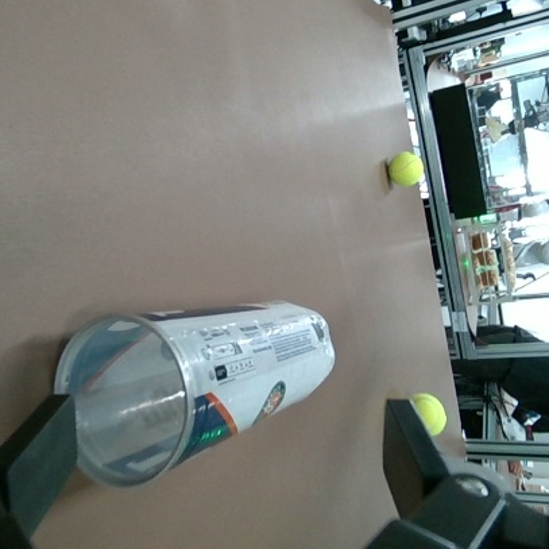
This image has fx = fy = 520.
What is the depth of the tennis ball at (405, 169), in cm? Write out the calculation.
Real size: about 6.6 cm
Opposite edges: (405, 151), (405, 185)
Apparent size = 185 - 151 = 34 px
Depth = focal length * real size / apparent size = 520 * 6.6 / 34 = 100.9 cm
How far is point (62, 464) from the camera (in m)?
0.142
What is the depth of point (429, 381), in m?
1.124
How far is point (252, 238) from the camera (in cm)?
45.7
